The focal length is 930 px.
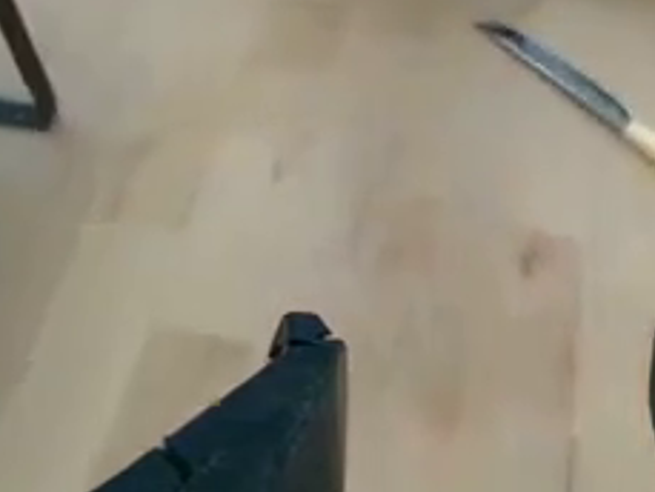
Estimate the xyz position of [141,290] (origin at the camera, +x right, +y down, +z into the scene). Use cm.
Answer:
(-8.3, 1.9, 42.9)

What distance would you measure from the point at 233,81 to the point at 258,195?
76mm

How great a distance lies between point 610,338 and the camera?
399mm

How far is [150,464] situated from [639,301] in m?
0.367

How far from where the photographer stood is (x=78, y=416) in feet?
1.308

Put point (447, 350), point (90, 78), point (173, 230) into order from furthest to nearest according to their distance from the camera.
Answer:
point (90, 78), point (173, 230), point (447, 350)

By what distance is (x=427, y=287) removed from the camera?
0.419 m

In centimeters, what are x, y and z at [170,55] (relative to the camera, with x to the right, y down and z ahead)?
(-8.4, -10.3, 50.4)

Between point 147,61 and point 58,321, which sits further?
point 147,61

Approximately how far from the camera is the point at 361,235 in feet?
1.430

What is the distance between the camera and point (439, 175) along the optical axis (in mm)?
451

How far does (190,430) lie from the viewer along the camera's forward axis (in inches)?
3.17

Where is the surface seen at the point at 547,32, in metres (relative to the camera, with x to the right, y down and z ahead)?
(0.122, -0.118, 0.498)

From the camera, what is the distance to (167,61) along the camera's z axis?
1.651 feet

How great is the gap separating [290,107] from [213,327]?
12.9cm

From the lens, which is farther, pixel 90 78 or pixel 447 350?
pixel 90 78

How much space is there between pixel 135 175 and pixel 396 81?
141mm

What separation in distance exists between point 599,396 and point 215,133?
22.7 cm

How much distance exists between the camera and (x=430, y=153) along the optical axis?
459 millimetres

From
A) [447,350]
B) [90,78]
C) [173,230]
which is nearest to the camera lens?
[447,350]

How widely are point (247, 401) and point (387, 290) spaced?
336 mm

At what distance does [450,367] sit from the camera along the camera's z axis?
398mm

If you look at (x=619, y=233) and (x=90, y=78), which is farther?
(x=90, y=78)
